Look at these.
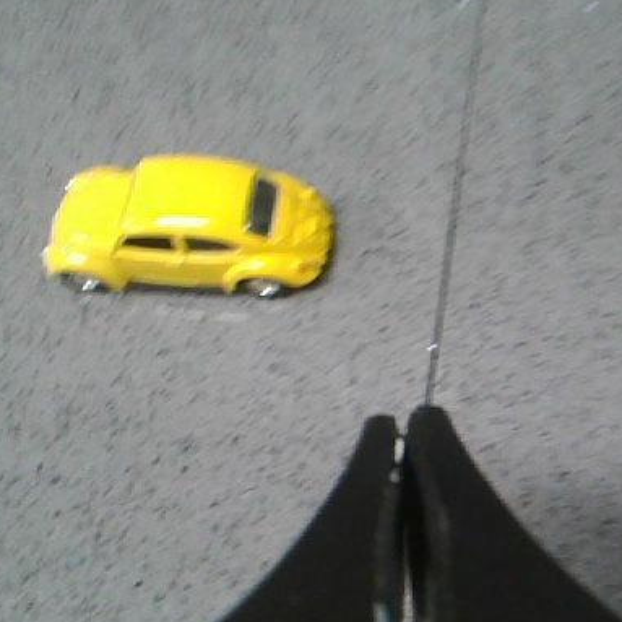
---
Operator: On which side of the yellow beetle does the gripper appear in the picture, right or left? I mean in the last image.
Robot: Right
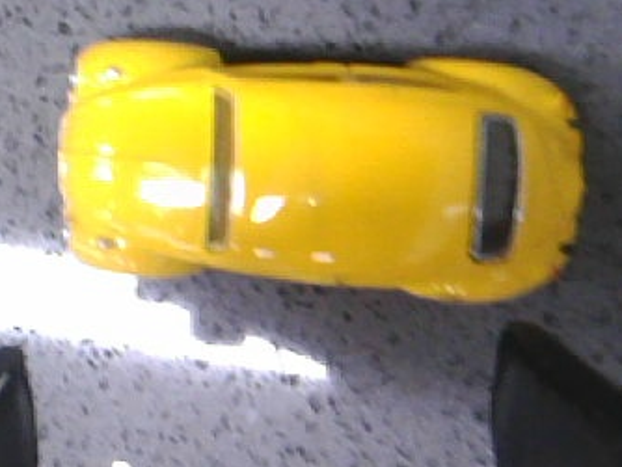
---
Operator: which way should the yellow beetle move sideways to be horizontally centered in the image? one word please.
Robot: Left
